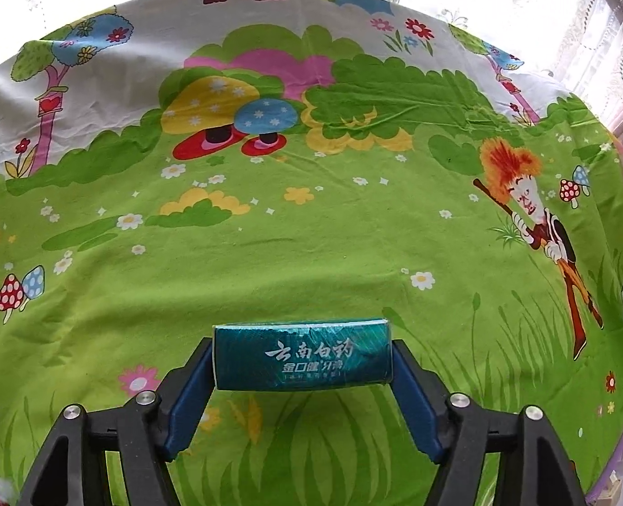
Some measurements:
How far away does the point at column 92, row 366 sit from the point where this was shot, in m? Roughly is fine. 0.12 metres.
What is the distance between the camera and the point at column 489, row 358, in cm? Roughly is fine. 15 centimetres.
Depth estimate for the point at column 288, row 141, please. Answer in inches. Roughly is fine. 9 inches.
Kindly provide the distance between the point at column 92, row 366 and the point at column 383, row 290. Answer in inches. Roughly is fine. 7 inches.
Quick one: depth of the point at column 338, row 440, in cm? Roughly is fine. 12 centimetres.
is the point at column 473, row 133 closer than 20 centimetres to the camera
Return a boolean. False
